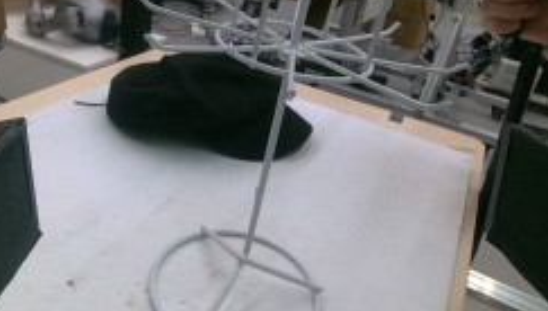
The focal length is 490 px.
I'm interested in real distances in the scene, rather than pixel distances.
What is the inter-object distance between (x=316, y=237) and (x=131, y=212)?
0.179 metres

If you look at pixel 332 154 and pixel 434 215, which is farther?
pixel 332 154

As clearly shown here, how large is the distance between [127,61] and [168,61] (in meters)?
0.237

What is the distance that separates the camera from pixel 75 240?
16.26 inches

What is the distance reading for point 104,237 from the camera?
1.388ft

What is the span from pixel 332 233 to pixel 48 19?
8.496 feet

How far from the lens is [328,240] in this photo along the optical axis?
490mm

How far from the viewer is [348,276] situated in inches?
17.64

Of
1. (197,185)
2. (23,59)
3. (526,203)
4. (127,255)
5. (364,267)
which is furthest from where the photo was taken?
(23,59)

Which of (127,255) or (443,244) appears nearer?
(127,255)

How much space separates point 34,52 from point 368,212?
2332 millimetres

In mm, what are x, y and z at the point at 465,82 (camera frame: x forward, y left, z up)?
(2998, -1111, 437)

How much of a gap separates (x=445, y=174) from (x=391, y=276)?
0.248 meters

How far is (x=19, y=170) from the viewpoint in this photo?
3.16 inches

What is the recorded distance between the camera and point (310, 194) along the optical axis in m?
0.554

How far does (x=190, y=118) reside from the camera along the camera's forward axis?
22.28 inches

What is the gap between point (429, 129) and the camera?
79.1 centimetres

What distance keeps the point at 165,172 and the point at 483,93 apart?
2.697 meters

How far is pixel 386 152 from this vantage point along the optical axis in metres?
0.690

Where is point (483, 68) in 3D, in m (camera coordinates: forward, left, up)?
(3.015, -1.221, 0.519)

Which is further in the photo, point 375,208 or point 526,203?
point 375,208

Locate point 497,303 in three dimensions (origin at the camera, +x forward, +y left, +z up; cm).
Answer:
(156.9, -64.8, -43.0)

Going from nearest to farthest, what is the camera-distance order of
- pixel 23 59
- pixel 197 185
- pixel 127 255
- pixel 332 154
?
pixel 127 255 < pixel 197 185 < pixel 332 154 < pixel 23 59
